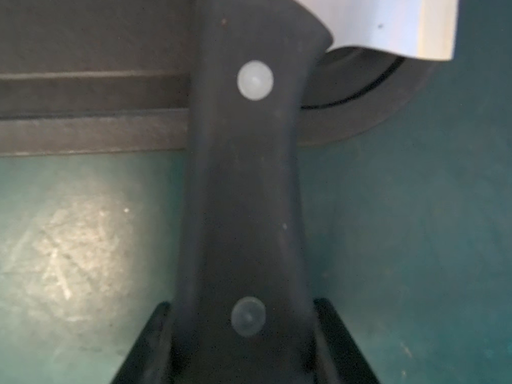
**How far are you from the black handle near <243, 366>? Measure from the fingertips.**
1.9 centimetres

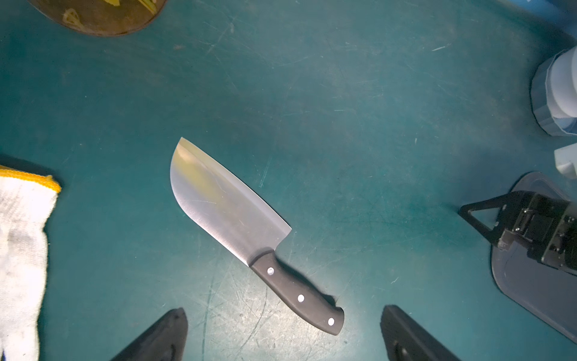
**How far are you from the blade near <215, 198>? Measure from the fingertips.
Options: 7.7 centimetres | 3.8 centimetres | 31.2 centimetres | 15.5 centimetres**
15.5 centimetres

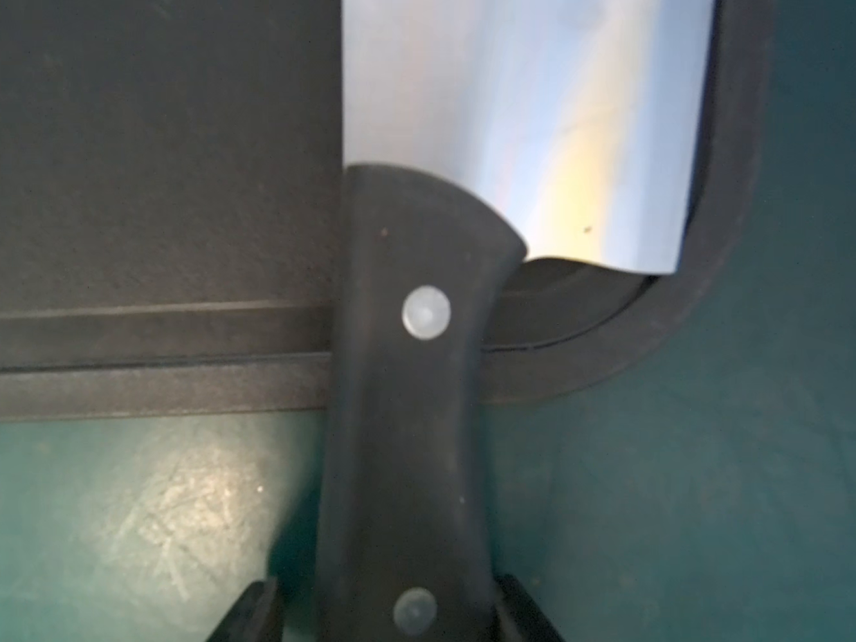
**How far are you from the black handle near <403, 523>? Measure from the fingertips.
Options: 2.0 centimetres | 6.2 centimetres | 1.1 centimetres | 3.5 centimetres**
3.5 centimetres

